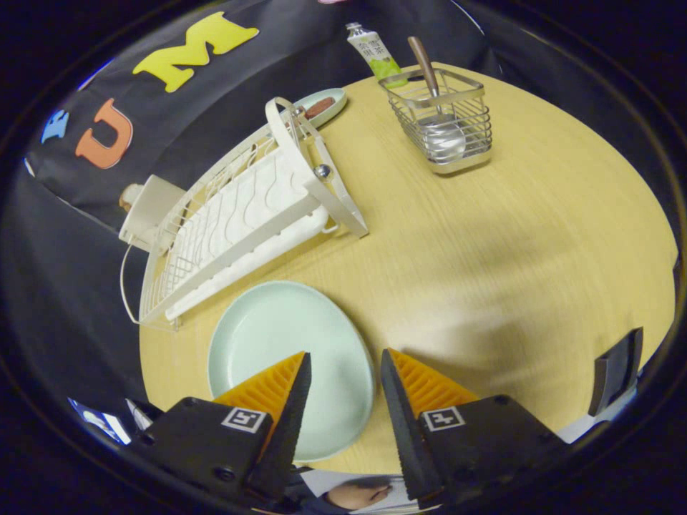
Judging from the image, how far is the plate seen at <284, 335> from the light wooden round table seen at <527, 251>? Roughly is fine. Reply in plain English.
They're about 229 millimeters apart.
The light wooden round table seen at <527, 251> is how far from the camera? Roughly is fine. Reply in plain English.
Somewhere near 135 millimeters.
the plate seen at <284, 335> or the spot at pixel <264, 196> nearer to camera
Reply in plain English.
Closer: the plate seen at <284, 335>
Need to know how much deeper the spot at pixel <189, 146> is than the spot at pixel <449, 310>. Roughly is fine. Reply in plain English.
It's 393 millimeters farther away.
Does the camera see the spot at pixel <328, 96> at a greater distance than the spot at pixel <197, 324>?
Yes.
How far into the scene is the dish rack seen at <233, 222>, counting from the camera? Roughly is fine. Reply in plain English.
344 millimeters or so.
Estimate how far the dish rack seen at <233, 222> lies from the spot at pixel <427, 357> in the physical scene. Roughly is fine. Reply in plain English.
Roughly 347 millimeters in a straight line.
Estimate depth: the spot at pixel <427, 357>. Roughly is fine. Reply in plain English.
The depth is 139 millimeters.
